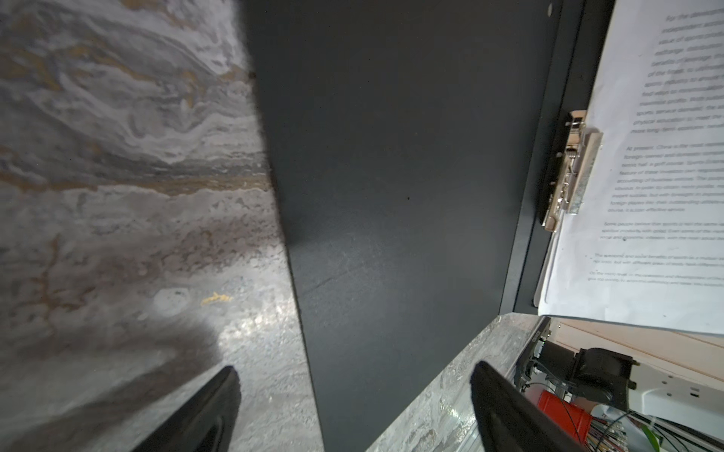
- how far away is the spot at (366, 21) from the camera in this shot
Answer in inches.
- about 4.4 in
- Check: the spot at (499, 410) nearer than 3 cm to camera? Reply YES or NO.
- NO
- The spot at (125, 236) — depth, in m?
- about 0.075 m
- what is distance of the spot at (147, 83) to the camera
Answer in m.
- about 0.072 m
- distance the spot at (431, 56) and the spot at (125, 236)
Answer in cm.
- about 15.8 cm
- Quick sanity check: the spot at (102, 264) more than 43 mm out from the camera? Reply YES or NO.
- YES
